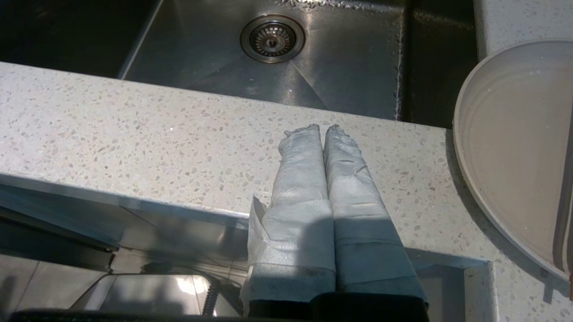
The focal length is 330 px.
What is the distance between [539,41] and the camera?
255 mm

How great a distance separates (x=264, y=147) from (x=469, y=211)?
0.16 meters

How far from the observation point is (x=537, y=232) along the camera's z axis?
0.723 ft

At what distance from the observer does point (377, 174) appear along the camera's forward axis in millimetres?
246

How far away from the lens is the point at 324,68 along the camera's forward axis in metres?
0.57

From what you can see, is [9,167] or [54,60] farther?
[54,60]

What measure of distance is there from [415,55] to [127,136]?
453 mm

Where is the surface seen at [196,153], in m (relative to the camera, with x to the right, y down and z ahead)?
(-0.070, -0.006, 0.254)

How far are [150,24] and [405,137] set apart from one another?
1.827ft

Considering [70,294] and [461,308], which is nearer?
[461,308]

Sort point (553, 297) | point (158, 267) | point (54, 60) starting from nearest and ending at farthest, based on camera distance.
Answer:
point (553, 297) < point (54, 60) < point (158, 267)

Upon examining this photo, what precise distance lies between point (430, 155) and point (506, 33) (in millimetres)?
161

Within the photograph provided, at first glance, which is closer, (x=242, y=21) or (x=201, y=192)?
(x=201, y=192)

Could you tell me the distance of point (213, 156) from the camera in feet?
0.83

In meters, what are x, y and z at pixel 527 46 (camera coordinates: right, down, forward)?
(0.191, -0.091, 0.254)

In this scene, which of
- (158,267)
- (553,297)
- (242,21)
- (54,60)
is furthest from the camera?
(158,267)

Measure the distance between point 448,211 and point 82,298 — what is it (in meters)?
0.88

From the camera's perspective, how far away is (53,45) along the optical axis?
0.42m

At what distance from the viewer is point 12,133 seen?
0.26 metres

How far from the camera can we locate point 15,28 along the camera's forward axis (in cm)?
37.1

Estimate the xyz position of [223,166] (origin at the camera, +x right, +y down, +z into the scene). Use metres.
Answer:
(-0.048, 0.004, 0.250)

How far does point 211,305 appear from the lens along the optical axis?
785 millimetres

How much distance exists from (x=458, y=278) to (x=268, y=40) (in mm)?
494
